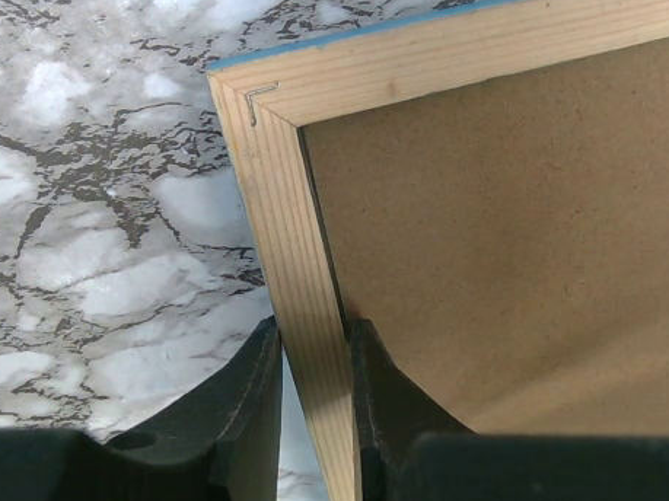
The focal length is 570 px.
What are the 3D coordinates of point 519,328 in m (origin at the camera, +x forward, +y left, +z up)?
(0.158, -0.052, -0.022)

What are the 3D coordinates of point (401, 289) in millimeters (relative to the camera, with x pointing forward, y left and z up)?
(147, -17, -10)

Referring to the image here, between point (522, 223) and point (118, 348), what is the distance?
0.110 meters

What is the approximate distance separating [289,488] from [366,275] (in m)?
0.067

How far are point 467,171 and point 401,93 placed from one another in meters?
0.029

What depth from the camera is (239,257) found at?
14.7cm

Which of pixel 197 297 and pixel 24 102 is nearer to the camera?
pixel 24 102

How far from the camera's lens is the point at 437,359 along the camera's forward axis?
0.157 meters

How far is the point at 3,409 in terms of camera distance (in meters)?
0.151

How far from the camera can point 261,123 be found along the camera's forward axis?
11.7 cm

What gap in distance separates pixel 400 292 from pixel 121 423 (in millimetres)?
86

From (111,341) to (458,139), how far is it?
0.334 feet

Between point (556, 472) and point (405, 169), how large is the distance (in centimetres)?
10.7

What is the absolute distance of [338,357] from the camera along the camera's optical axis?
4.45 inches

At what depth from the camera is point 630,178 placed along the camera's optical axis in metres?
0.146

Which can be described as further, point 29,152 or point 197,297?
point 197,297

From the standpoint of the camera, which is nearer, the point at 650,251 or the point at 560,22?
the point at 560,22

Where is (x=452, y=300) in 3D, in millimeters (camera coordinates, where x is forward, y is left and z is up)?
(151, -31, -13)

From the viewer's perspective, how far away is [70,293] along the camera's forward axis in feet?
0.469

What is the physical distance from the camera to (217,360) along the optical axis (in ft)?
0.516

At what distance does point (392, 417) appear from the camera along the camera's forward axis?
0.083 m
